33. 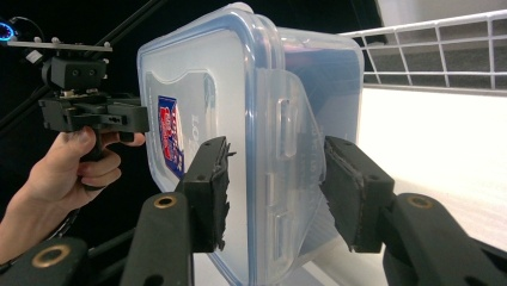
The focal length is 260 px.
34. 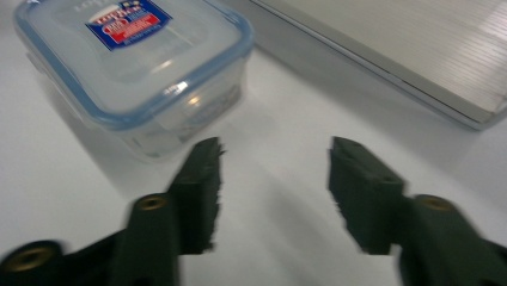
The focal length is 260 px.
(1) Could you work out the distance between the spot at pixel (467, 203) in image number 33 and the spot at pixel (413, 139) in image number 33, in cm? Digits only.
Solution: 12.2
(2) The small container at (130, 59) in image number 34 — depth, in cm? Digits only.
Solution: 12.6
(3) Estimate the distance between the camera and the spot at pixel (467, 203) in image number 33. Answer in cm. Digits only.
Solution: 29.6
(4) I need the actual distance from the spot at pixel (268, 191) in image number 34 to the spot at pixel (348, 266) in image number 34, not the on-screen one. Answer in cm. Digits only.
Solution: 5.3
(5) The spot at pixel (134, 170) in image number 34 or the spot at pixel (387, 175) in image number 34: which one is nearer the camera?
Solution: spot at pixel (387, 175) in image number 34
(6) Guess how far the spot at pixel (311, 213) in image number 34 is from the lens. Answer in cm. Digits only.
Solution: 13.7
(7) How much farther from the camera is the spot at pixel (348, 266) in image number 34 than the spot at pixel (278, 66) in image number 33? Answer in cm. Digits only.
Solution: 3.8
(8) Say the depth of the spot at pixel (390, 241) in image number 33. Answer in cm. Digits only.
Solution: 6.7
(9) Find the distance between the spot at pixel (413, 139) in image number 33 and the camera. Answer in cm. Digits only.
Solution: 39.2
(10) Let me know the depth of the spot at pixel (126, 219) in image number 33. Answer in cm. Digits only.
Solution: 127.1
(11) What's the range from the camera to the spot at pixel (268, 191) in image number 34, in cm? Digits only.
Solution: 14.4
